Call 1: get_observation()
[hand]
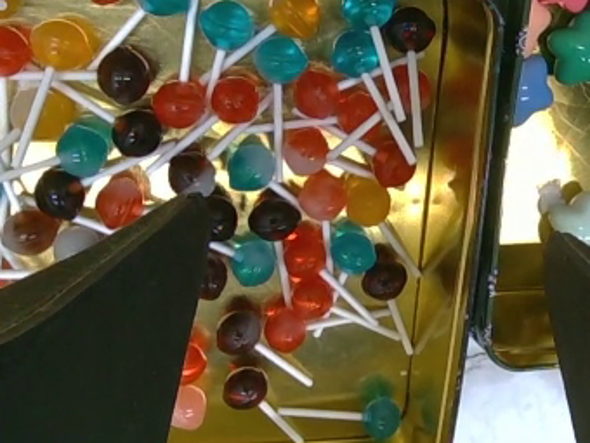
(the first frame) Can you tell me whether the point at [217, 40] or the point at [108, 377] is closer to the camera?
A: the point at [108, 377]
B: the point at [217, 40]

A

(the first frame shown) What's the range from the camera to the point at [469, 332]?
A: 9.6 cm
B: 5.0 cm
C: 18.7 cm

C

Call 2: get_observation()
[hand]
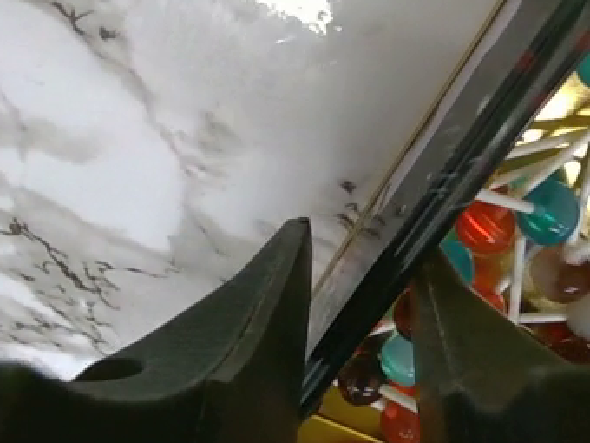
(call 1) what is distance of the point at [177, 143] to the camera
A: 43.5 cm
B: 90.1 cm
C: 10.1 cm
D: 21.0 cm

D

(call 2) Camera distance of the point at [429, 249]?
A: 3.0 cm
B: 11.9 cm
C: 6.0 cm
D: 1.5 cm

B

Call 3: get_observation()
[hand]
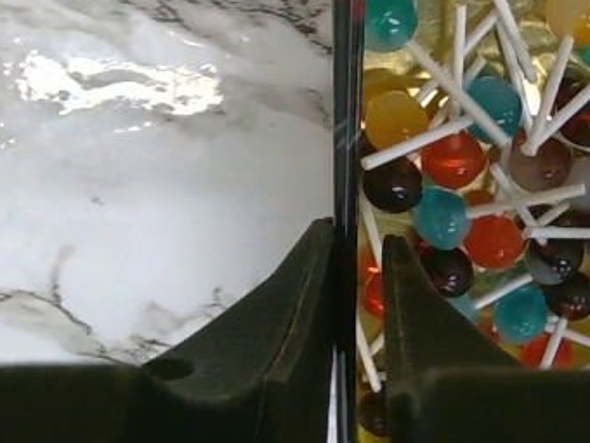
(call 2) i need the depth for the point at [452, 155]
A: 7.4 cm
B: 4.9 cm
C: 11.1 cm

C

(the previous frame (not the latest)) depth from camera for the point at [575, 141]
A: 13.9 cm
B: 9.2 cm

A

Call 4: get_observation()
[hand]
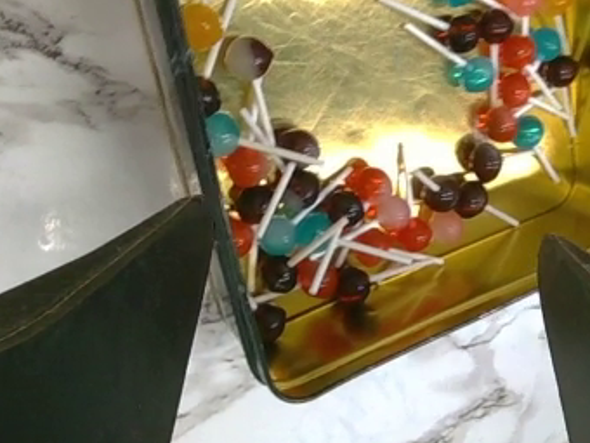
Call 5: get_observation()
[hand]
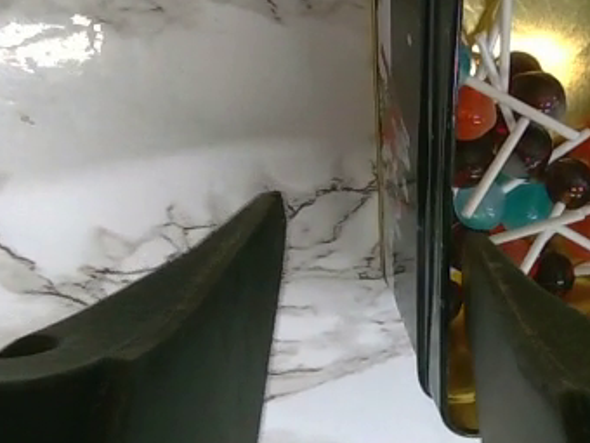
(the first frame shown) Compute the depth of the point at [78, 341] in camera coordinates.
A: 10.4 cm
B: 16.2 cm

A

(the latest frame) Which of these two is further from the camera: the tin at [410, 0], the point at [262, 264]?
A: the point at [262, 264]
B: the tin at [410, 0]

A

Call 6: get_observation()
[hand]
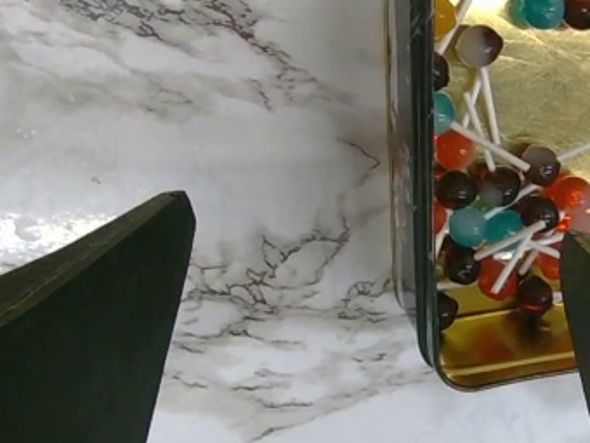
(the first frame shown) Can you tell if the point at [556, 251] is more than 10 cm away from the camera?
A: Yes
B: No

A

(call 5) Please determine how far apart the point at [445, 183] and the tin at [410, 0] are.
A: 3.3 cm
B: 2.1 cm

A

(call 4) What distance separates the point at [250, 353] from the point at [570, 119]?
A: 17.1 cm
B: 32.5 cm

A

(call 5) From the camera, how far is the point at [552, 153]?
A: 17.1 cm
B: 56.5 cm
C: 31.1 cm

A

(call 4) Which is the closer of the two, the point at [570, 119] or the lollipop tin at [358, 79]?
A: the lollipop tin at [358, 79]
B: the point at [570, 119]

A

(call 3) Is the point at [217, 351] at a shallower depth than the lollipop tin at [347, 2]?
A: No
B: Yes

B

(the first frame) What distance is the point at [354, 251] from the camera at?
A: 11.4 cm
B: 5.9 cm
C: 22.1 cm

C

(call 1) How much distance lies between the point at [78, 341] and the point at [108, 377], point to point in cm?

1.2 cm.

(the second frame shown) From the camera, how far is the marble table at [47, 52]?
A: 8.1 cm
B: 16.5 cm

B

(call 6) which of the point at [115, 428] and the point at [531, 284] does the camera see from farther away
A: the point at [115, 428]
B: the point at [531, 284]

B

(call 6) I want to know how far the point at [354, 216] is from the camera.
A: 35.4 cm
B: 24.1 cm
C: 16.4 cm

B

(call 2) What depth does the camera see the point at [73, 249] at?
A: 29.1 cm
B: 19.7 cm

B

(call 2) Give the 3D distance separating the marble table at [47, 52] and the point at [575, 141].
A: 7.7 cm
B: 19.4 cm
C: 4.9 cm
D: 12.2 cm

D

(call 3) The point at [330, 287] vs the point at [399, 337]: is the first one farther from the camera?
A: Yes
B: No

A

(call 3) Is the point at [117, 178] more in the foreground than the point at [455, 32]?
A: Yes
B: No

B

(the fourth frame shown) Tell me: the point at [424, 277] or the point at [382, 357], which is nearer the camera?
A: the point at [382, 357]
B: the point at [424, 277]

A

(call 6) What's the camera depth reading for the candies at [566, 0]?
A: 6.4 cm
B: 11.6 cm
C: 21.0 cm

C

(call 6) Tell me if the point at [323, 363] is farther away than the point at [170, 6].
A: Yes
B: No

A

